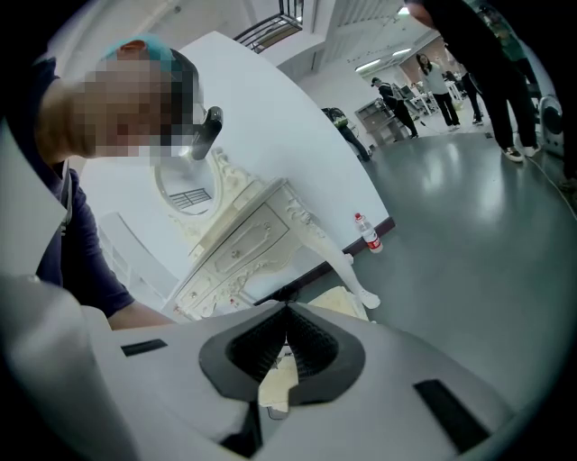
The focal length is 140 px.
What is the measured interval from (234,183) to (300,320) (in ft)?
2.661

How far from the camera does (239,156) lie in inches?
27.82

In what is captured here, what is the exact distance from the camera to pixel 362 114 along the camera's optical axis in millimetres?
2563

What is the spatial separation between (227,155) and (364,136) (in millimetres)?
3744

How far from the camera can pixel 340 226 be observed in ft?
2.892

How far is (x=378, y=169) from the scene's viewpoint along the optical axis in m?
1.768

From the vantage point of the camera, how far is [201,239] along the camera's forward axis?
0.775 metres

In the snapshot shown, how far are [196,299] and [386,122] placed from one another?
471.4 cm

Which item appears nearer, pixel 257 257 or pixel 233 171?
pixel 257 257

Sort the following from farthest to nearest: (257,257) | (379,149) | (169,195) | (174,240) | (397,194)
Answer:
(379,149) > (397,194) > (174,240) > (169,195) > (257,257)

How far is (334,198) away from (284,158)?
0.391 metres

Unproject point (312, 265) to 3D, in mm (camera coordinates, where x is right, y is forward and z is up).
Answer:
(180, 1013, -254)

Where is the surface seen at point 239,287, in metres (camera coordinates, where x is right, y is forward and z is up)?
(-0.223, 0.567, -0.251)

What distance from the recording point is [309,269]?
1032mm

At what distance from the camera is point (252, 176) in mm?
741

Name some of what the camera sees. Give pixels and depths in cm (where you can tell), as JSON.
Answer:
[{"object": "seat", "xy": [342, 303], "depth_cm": 33.5}, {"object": "water bottle", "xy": [369, 237]}]

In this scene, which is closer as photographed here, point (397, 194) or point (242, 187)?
point (242, 187)

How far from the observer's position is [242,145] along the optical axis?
682 mm
